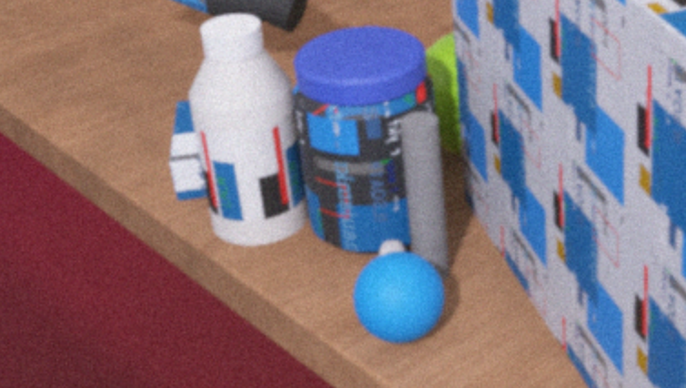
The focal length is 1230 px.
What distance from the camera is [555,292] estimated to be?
56.1cm

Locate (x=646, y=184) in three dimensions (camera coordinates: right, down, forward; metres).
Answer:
(0.108, -0.003, 0.428)

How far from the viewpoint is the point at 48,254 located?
1.990 m

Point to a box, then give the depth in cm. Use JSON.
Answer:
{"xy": [666, 175], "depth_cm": 40.9}

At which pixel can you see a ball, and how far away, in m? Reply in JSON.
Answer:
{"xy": [399, 297], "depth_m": 0.562}

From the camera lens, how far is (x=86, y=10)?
987mm

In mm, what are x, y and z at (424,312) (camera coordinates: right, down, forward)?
(38, 54, 566)

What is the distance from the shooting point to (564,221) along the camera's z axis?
0.526 metres

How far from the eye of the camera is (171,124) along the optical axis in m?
0.805

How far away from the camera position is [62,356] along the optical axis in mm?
1763

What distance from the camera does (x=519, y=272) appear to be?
61.3 cm

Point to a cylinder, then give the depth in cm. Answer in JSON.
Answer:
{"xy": [424, 190], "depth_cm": 59.6}

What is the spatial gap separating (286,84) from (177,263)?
0.132 m

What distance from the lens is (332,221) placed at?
64.5cm

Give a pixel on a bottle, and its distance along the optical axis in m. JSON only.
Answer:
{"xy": [248, 135], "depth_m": 0.640}
